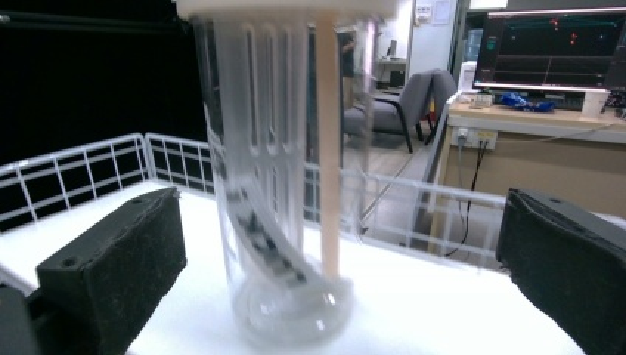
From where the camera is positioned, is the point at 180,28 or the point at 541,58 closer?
the point at 180,28

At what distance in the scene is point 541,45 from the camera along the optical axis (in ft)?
4.810

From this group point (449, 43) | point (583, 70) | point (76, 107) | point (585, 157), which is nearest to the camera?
point (76, 107)

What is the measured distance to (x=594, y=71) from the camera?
4.627 feet

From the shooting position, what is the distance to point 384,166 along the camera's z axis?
2.839 meters

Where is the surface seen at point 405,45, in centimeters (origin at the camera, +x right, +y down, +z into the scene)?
(117.0, -166.2, 403.2)

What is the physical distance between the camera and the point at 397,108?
2.770 metres

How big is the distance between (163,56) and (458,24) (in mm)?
3709

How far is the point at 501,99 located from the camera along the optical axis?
4.757 feet

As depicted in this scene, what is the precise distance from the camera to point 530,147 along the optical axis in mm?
1260

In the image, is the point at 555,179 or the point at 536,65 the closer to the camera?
the point at 555,179

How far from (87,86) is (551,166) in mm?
1700

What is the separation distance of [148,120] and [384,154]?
231.4 cm

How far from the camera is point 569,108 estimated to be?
1374 mm

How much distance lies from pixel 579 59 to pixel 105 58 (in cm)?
192.5

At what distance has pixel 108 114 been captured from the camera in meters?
1.123

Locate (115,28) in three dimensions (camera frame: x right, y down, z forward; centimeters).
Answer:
(-66.4, -50.0, 107.5)

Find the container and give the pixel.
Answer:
(284, 185)
